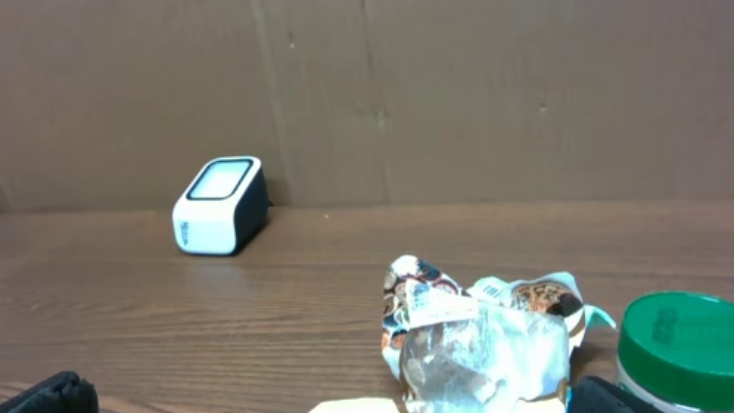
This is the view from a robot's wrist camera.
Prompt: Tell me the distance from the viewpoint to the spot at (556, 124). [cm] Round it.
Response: 57 centimetres

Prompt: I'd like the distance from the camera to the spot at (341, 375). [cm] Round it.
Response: 36 centimetres

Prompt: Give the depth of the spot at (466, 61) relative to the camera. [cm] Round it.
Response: 57 centimetres

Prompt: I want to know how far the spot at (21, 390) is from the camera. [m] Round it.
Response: 0.39 metres

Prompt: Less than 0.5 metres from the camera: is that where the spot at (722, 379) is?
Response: Yes

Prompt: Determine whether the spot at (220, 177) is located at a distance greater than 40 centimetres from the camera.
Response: Yes

